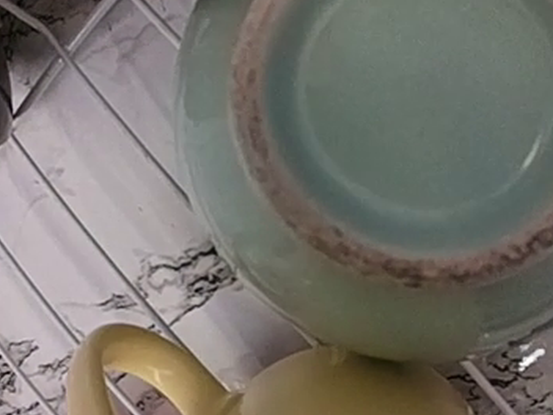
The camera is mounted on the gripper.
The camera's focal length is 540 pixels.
> Tell me the distance between the camera and the spot at (x=227, y=27). Answer in mm. Return JSON.
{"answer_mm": 78}
> I need to know: is the spot at (x=16, y=374) nearer the camera than the spot at (x=294, y=247) is? Return JSON.
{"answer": false}
> Find which of the spot at (x=467, y=327) and the spot at (x=222, y=368) lies farther from the camera. Return JSON.
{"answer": "spot at (x=222, y=368)"}
> Can you tell how far the spot at (x=146, y=35) is from the camera? Answer in mm. Return JSON.
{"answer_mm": 167}
> Can you estimate how far the spot at (x=222, y=368) is from the spot at (x=294, y=247)? Answer in mm. Return JSON.
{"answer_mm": 110}
> Given 160 mm, is the spot at (x=324, y=98) nearer the camera than that? Return JSON.
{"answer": true}
> Give an estimate of the distance between the spot at (x=227, y=27) and the spot at (x=16, y=374). Answer in mm. Return JSON.
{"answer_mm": 188}
